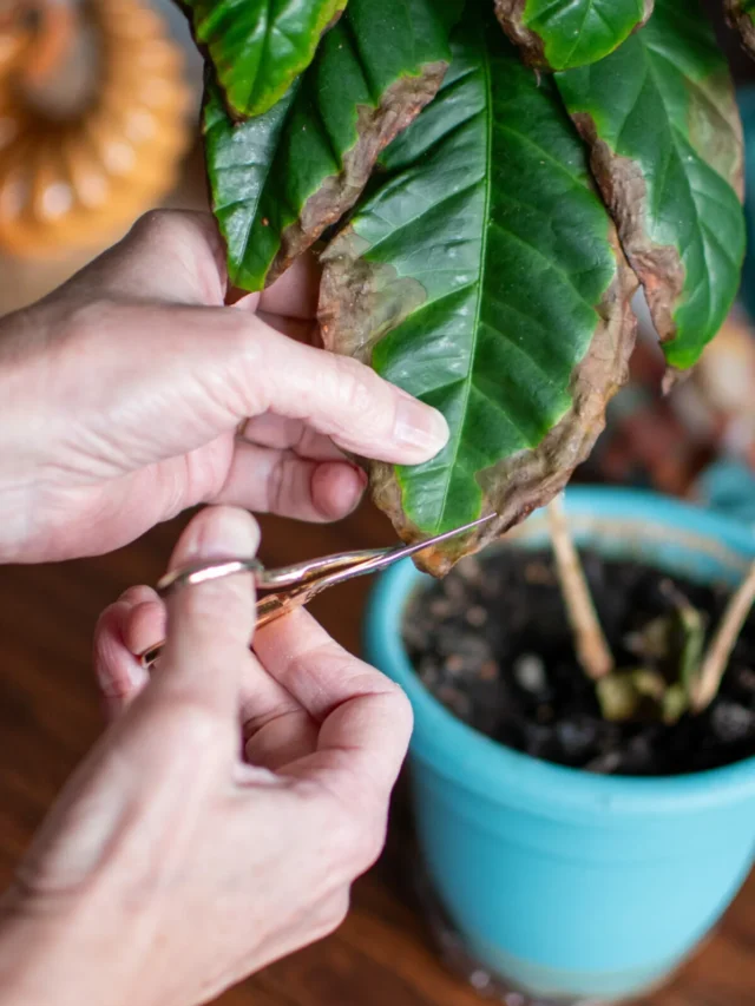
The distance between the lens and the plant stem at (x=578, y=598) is 22.5 inches.
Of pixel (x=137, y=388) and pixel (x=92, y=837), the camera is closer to pixel (x=92, y=837).
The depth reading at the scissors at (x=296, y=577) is 17.0 inches.
